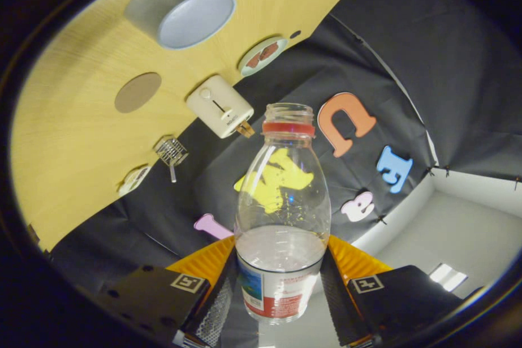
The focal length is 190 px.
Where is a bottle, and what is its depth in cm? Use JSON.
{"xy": [283, 202], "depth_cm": 9.7}
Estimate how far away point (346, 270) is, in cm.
8.2
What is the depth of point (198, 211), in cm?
90.7
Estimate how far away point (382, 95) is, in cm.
86.6
